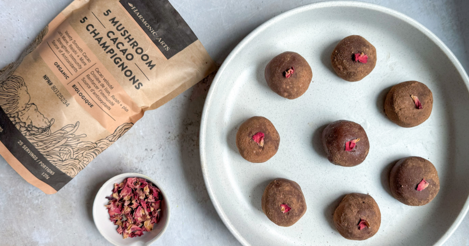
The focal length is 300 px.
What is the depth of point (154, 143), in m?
0.280
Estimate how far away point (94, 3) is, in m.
0.250
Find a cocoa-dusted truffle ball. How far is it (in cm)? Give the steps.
Location: (414, 181)
Endpoints: (392, 167), (435, 195)
Size in the image = √((435 − 392)² + (195 − 167)²) = 51 px
Real size ≈ 4.2 cm
Depth = focal length × real size ÷ size in the image = 300 × 4.2 ÷ 51 = 24.7 cm
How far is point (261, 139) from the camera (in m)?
0.244
